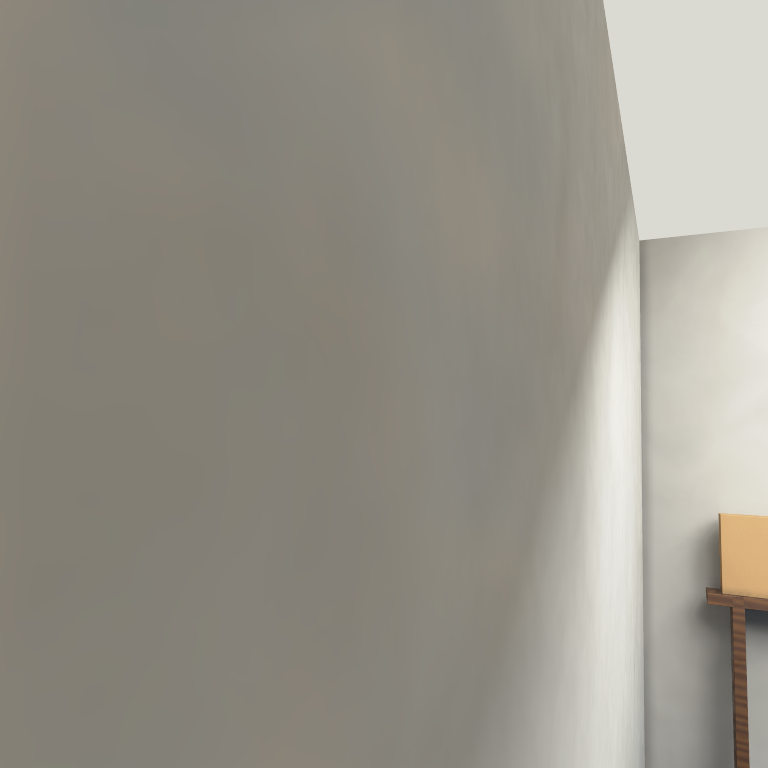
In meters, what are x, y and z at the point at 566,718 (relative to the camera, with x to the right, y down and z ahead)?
(0.228, 0.417, 0.774)

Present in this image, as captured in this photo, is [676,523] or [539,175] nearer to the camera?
[539,175]

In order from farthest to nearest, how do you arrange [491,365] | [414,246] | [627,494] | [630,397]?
[630,397], [627,494], [491,365], [414,246]

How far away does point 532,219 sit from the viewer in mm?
631

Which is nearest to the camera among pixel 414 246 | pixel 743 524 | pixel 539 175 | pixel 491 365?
pixel 414 246

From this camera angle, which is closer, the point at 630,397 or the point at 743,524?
the point at 630,397

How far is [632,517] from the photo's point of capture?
202.0cm

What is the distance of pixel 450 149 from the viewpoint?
15.67 inches

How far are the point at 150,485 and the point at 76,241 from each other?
6.5cm

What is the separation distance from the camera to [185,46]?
0.181 metres

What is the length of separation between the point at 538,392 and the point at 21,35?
1.870 feet

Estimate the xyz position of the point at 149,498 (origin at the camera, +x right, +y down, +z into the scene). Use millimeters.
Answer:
(-63, 31, 166)

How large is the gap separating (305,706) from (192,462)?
0.376ft

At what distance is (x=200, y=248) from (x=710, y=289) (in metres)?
2.842

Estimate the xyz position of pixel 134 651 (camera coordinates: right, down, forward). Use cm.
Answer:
(-6.4, 6.9, 16.0)

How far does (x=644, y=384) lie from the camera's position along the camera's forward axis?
8.771 ft

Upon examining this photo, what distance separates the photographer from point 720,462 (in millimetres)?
2513

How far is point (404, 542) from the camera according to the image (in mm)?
321

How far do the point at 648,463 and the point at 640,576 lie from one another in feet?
1.574

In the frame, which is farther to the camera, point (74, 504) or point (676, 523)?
point (676, 523)

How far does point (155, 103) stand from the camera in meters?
0.170

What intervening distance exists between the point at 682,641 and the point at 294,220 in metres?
2.789

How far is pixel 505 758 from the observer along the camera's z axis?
1.640ft
